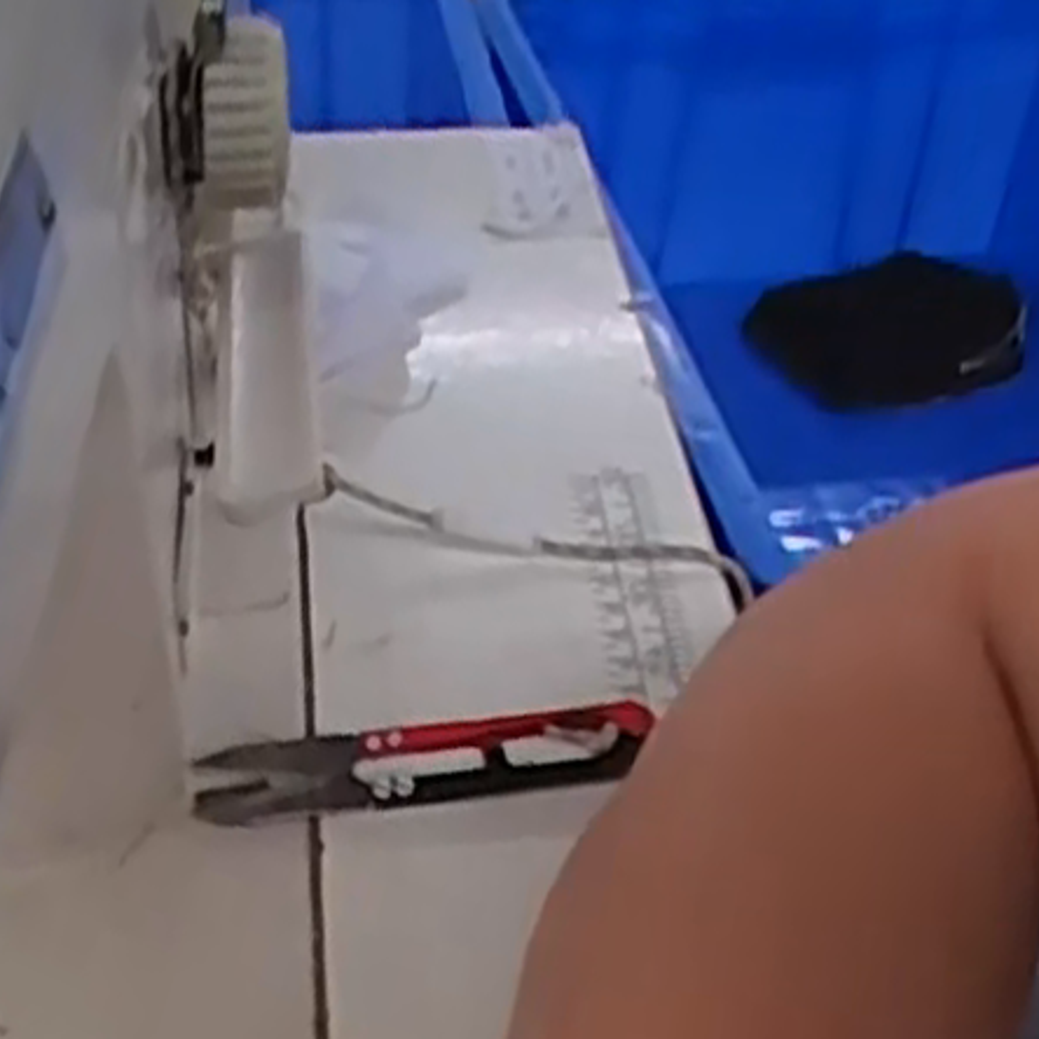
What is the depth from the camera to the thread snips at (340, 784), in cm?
39.1
